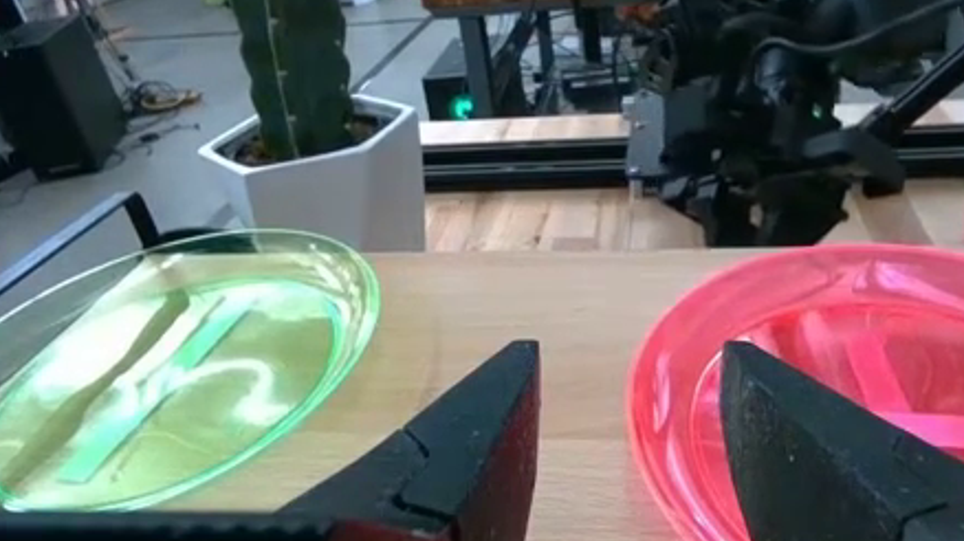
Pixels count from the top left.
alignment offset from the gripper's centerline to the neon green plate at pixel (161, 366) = 6.7 in left, then 3.1 in down.
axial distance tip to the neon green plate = 5.6 in.
